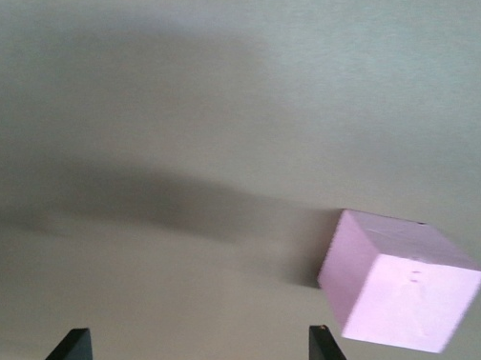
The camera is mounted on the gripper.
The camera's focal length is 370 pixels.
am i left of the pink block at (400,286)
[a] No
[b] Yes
b
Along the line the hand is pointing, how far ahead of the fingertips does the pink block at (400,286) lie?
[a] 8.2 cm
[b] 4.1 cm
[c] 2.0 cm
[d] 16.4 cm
b
